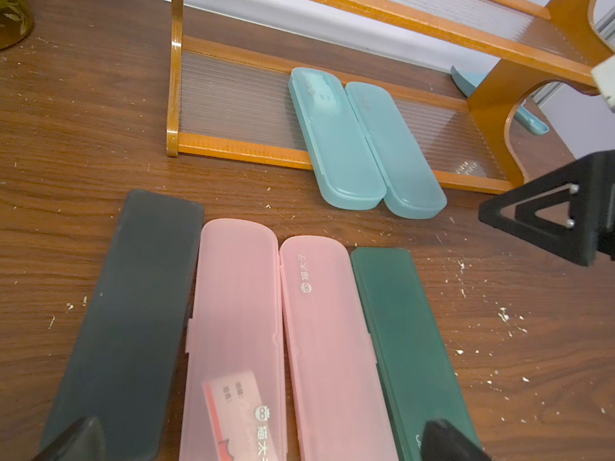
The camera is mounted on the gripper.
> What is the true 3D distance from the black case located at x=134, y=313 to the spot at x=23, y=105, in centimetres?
I get 25 cm.
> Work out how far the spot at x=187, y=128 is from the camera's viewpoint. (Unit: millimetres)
The spot at x=187, y=128 sits about 338 mm away.
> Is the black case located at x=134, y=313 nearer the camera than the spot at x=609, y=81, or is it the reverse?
The black case located at x=134, y=313 is closer.
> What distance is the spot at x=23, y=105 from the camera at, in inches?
Roughly 11 in.
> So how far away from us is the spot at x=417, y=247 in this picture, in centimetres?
40 cm or so.
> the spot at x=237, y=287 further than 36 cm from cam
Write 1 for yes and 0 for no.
0
